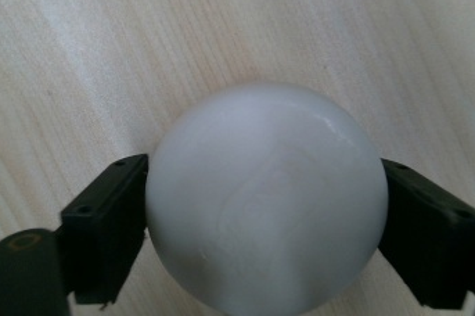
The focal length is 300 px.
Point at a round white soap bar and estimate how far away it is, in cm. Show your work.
Position in the image: (267, 196)
Edges: (147, 199), (387, 199)
Size in the image = 387 - 147 = 240 px
Actual size ≈ 5.8 cm
Depth = focal length · actual size / size in the image = 300 · 5.8 / 240 = 7.2 cm
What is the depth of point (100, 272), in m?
0.064
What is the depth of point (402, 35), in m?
0.103
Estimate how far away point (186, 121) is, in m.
0.069
